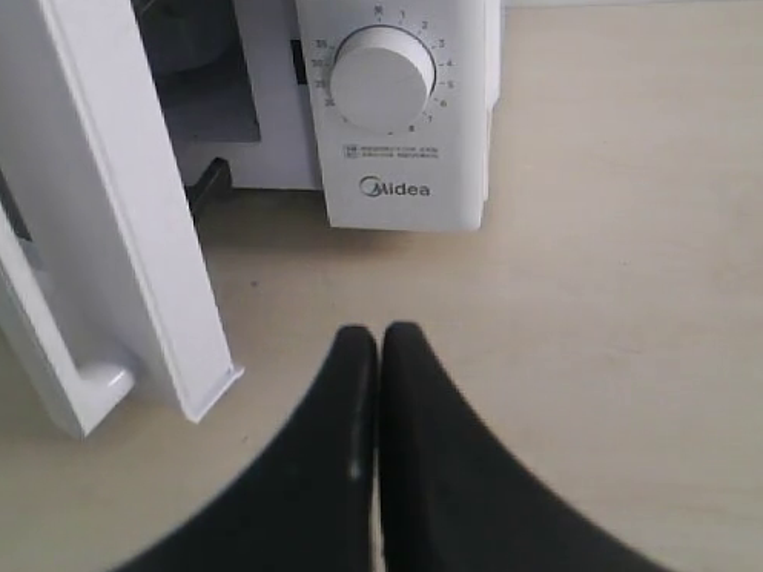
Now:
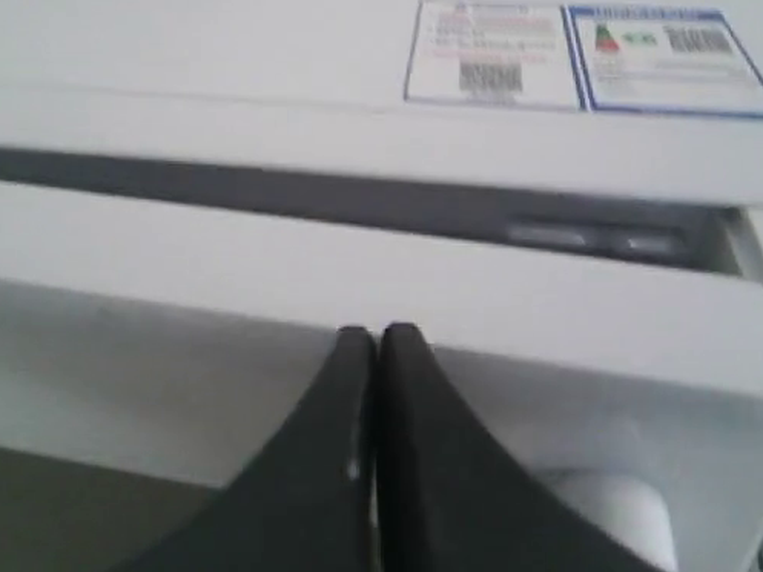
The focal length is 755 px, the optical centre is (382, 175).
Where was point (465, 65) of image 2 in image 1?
out of view
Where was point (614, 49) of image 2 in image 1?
out of view
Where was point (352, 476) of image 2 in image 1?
on the gripper
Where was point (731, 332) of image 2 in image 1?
out of view
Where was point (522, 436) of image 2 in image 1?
out of view
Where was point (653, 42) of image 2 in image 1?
out of view
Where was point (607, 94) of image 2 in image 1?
out of view
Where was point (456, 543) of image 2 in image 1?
on the gripper
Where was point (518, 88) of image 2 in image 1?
out of view
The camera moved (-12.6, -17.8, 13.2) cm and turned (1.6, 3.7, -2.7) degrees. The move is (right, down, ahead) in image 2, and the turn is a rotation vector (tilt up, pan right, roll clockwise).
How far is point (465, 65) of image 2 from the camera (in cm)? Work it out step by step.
In image 1: out of view, so can't triangulate
Depth by eye ≈ 20.3 cm
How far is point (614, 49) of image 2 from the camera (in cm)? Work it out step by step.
In image 1: out of view, so can't triangulate
Depth by eye ≈ 21.0 cm
